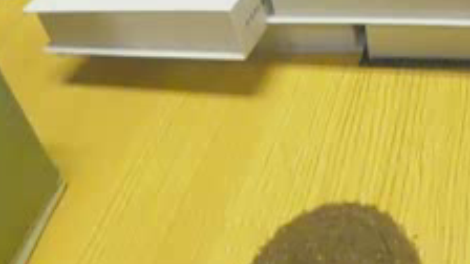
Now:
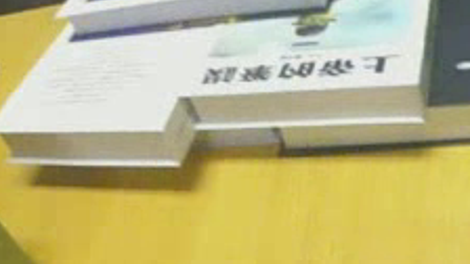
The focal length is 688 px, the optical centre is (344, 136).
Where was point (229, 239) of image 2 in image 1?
[295, 153]
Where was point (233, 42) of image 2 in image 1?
out of view
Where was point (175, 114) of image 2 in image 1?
out of view
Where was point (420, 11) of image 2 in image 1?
out of view
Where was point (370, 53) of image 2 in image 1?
out of view
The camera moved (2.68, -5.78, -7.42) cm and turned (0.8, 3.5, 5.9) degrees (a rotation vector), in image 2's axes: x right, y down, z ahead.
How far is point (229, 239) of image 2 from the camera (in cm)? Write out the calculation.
Match in image 1: (295, 153)
Lens distortion: too large to triangulate
Depth by eye ≈ 43.2 cm
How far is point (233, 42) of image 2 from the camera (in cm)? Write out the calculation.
Match in image 1: out of view, so can't triangulate
Depth by eye ≈ 48.4 cm
